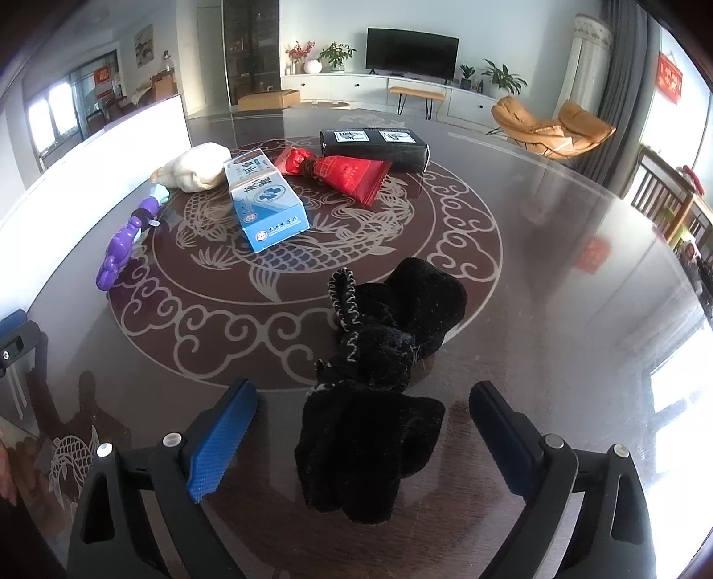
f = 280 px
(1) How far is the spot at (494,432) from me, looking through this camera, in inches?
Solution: Around 3.3 in.
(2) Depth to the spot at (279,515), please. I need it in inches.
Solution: Around 3.4 in.
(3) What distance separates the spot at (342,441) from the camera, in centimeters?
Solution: Around 7.6 cm.
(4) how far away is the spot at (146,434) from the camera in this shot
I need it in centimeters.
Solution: Around 10.1 cm.
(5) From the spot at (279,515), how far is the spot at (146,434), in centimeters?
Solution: Around 8.6 cm.
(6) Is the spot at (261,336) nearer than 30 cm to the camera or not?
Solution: Yes.
